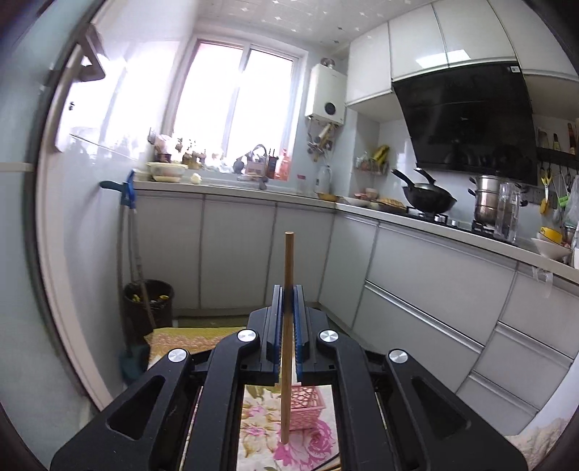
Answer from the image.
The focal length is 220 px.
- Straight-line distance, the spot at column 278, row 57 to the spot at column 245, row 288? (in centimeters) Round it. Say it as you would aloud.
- Two hundred six centimetres
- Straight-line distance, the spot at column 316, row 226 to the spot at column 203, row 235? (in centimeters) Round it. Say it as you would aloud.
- Sixty-eight centimetres
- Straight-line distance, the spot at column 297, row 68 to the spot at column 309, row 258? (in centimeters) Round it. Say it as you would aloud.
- One hundred seventy-seven centimetres
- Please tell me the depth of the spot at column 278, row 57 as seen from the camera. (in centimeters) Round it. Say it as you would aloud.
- One hundred sixty-three centimetres
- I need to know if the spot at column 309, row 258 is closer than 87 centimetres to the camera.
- No
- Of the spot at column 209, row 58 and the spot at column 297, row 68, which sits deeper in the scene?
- The spot at column 297, row 68
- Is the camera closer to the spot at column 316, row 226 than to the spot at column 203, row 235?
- No
